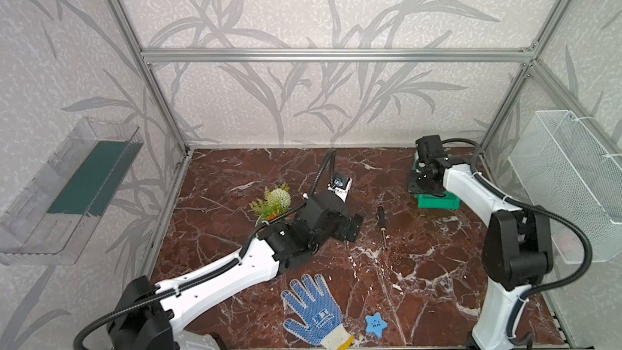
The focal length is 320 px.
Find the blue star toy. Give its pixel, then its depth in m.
(376, 324), 0.811 m
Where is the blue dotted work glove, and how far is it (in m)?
(324, 327), 0.817 m
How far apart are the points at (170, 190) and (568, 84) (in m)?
1.306
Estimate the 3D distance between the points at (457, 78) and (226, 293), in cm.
97.7
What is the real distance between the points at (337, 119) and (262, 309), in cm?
69.5
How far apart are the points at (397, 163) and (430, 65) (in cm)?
36.2
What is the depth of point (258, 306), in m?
0.855
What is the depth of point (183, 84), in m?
1.060
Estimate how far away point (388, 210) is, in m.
1.057
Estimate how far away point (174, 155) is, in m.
1.226
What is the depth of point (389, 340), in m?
0.802
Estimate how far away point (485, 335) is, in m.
0.631
